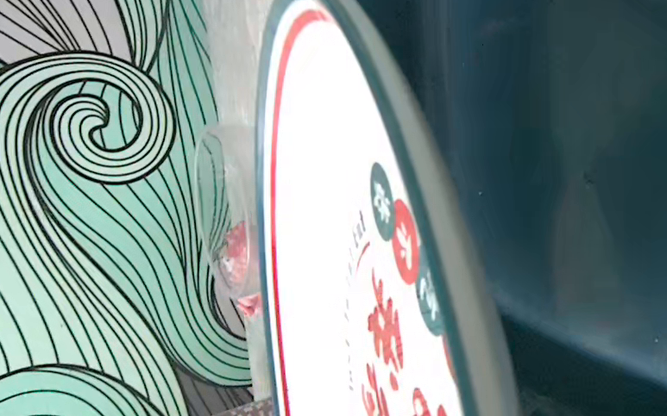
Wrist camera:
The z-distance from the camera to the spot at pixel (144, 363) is 69 cm.
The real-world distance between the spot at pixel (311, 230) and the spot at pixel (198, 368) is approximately 55 cm.
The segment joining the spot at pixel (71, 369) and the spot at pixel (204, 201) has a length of 20 cm.
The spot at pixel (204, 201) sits 61 cm from the camera.
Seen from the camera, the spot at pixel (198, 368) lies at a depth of 71 cm.
